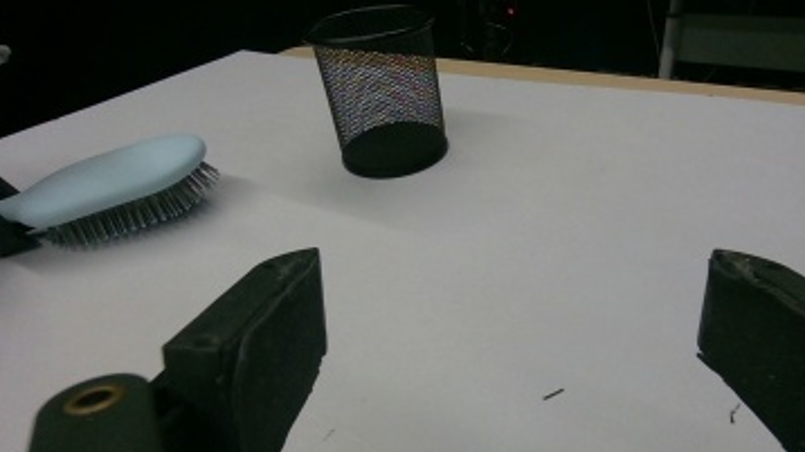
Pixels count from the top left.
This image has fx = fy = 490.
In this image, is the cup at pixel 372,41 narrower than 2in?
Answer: no
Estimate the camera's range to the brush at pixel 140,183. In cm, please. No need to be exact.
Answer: approximately 30cm
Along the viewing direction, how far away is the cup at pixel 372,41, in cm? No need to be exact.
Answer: approximately 29cm
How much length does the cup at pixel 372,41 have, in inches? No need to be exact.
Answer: approximately 5in
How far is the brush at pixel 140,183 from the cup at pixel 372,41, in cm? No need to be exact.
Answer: approximately 17cm
